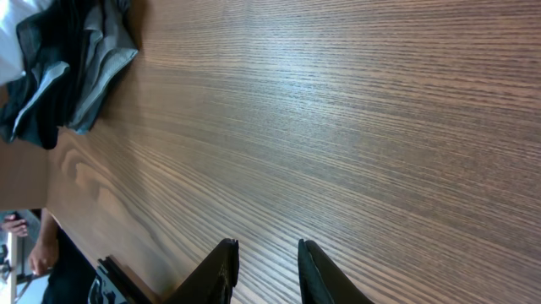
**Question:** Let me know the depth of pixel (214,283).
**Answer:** 6.2 centimetres

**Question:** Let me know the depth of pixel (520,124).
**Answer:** 15.7 centimetres

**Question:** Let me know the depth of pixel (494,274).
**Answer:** 16.6 centimetres

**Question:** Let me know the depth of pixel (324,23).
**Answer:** 23.1 centimetres

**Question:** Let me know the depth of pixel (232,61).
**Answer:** 29.7 centimetres

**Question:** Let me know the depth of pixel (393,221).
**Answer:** 20.1 centimetres

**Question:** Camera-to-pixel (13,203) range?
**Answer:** 68.9 centimetres

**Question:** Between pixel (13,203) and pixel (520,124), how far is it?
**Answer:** 96.6 centimetres

